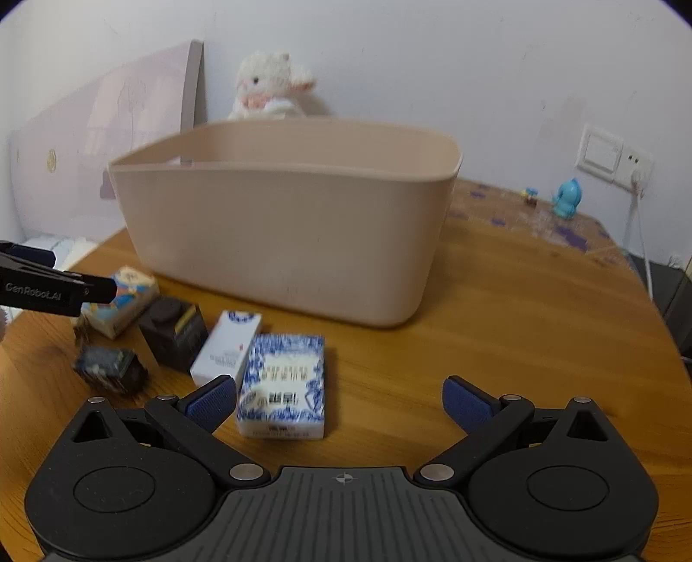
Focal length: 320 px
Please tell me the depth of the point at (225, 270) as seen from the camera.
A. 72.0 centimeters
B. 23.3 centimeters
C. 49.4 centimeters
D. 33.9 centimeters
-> B
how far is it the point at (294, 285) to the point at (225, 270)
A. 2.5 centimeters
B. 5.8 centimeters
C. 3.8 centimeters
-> B
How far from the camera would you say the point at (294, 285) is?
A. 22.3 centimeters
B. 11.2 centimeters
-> A
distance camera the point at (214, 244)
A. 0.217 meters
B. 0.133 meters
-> A
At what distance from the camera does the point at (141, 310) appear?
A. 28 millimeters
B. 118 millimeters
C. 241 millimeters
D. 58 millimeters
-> C
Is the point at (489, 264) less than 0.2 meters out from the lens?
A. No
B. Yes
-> A
